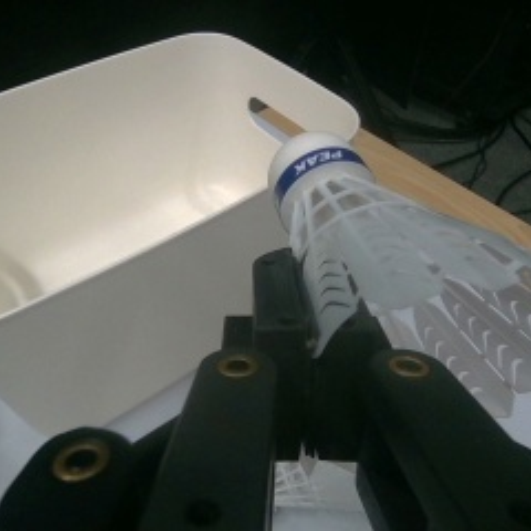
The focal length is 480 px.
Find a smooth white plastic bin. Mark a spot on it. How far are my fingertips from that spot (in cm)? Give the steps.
Where the fingertips would meet: pixel (284, 292), depth ≈ 11.2 cm
Smooth white plastic bin: pixel (76, 224), depth ≈ 40.7 cm
Forward = object depth - fingertip depth = 40.7 - 11.2 = 29.5 cm
Right of the fingertips ≈ -15.3 cm
Down from the fingertips ≈ -4.1 cm
Distance = √(forward² + right² + down²) = √(29.5² + (-15.3)² + (-4.1)²) = 33.5 cm
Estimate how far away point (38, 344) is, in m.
0.220
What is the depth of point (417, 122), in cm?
159.2
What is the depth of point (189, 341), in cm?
29.9
